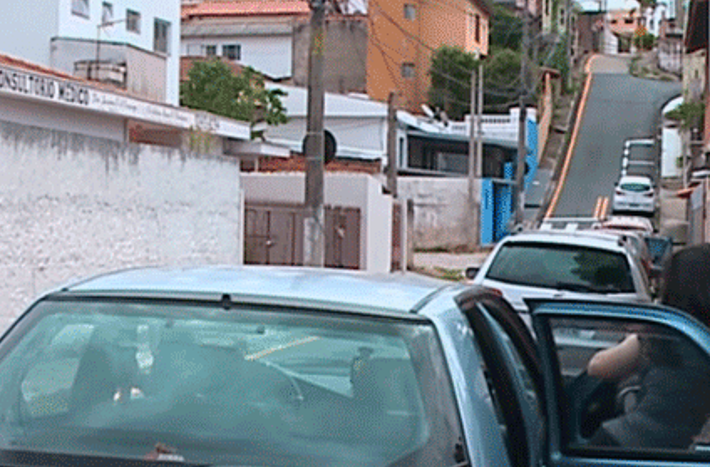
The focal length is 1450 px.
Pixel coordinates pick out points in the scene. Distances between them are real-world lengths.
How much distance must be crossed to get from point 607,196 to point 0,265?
1698 inches

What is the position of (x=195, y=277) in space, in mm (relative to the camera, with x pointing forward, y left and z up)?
(4535, 493, -135)

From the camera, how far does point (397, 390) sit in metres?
3.90

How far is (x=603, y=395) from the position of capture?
16.7ft

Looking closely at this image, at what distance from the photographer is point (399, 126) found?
5219cm

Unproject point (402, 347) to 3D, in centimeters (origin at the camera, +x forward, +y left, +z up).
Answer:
(400, -13, -31)

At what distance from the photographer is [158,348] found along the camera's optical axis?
4114 mm

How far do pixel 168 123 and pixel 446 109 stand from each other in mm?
41047

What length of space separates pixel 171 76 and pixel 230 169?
19271 mm

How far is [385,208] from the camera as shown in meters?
33.9

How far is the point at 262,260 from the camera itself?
98.3ft

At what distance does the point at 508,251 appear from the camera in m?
13.7

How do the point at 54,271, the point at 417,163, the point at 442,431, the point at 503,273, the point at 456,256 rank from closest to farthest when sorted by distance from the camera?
the point at 442,431 < the point at 503,273 < the point at 54,271 < the point at 456,256 < the point at 417,163

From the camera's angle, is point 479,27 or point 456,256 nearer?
point 456,256

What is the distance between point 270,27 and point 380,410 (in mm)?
62097

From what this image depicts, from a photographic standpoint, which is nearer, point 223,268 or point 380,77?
point 223,268

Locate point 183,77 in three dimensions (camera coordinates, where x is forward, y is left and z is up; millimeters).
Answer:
(50820, 5936, 5411)

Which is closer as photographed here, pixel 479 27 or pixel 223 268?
pixel 223 268

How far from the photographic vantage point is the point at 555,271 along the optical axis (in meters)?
13.4

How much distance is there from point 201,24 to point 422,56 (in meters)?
10.1

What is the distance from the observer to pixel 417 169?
187 feet

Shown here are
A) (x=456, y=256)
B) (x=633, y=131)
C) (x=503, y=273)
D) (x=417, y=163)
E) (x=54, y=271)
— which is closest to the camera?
(x=503, y=273)

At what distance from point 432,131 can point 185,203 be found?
113 feet
